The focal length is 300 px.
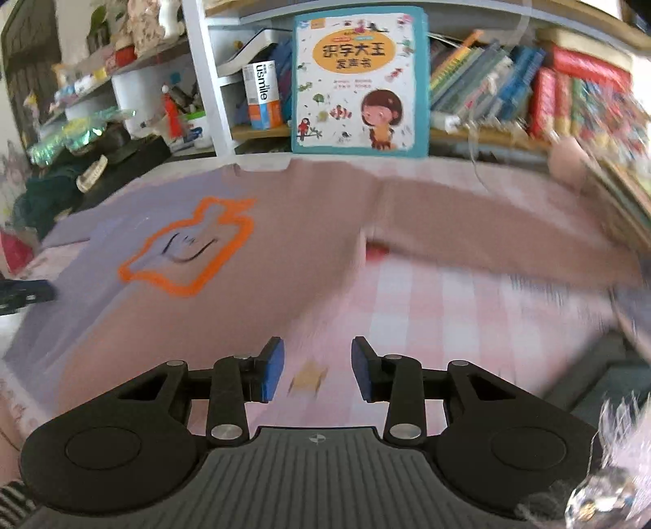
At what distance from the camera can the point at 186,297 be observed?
0.794 feet

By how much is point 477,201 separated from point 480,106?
0.954 ft

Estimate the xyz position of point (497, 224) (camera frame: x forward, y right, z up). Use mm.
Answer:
(274, 190, 49)

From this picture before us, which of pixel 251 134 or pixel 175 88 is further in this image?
pixel 175 88

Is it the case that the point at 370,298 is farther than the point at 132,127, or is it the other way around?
the point at 132,127

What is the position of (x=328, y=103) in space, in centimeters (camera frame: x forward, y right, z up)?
(47.6, 2.4, 29.6)

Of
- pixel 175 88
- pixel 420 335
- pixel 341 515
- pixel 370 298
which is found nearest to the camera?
pixel 341 515

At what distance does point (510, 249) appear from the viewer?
24.5 centimetres

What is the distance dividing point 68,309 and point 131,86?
0.810 meters

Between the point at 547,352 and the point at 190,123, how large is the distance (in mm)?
797

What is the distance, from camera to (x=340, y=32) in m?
0.412

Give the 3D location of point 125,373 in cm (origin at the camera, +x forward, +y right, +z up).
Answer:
(17.8, -13.6, -7.3)

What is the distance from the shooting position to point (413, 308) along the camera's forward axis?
0.216 metres

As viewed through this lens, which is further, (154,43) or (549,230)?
(154,43)

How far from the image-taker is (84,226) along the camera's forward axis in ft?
1.410

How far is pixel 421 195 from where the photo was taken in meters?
0.322

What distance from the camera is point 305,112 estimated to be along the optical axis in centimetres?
49.7

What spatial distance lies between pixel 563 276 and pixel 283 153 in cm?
49.8

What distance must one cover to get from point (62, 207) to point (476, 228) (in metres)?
0.807

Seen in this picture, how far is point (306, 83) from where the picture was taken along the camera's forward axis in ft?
1.555

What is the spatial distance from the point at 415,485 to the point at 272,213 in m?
0.314

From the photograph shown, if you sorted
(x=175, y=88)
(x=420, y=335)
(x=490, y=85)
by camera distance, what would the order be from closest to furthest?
(x=420, y=335) < (x=490, y=85) < (x=175, y=88)

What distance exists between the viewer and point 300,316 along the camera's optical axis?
206mm
